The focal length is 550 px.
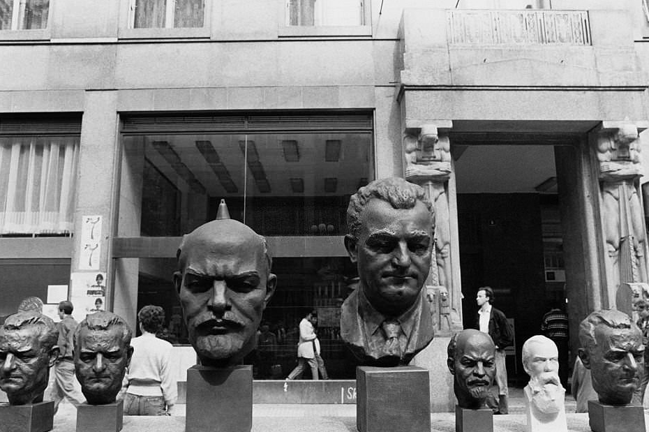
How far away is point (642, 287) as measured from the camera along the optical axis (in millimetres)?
8347

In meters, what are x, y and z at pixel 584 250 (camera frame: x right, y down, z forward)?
(4.37, 0.59, 9.15)

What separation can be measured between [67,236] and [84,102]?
238 centimetres

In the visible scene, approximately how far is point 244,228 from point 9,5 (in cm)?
961

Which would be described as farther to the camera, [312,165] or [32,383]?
[312,165]

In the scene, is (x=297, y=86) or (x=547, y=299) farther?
(x=547, y=299)

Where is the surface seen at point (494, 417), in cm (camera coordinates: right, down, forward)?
(148, 176, 473)

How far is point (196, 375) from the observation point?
3.66 meters

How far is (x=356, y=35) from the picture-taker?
9.77 meters

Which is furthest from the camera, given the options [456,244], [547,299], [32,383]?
[547,299]

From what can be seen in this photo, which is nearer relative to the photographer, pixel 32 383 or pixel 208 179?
pixel 32 383

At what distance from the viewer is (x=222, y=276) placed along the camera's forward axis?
3556 millimetres

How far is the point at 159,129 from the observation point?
32.2ft

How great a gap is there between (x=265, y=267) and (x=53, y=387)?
4.94m

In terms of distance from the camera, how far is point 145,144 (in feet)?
32.6

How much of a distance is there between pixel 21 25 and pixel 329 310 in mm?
7808

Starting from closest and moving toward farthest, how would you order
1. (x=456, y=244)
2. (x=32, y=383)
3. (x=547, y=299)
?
(x=32, y=383) → (x=456, y=244) → (x=547, y=299)

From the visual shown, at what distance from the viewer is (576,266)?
955 centimetres

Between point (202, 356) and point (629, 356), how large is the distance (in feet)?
9.51

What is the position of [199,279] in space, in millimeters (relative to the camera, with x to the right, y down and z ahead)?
(-821, 416, 3576)

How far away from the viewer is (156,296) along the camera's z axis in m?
9.32

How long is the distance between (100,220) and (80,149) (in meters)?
1.34

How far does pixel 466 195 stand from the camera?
1534cm
